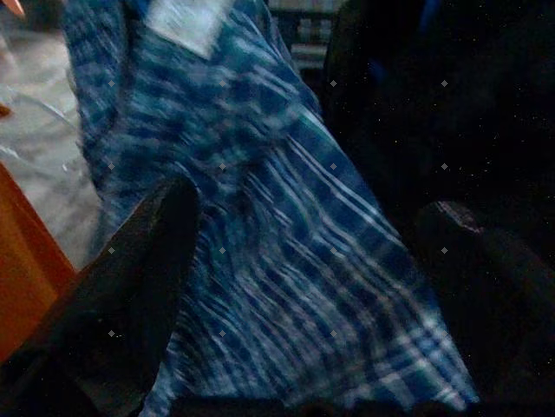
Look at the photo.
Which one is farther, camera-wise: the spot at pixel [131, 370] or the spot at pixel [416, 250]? the spot at pixel [416, 250]
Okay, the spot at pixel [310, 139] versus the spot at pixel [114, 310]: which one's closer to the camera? the spot at pixel [114, 310]
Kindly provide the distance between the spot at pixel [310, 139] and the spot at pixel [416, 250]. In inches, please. 2.3 inches
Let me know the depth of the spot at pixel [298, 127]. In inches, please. 5.5 inches
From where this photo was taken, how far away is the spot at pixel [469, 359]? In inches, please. 3.1 inches
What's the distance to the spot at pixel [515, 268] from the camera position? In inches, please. 2.6 inches
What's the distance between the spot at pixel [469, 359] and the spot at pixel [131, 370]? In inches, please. 2.8 inches
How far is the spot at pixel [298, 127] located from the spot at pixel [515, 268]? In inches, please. 3.6 inches
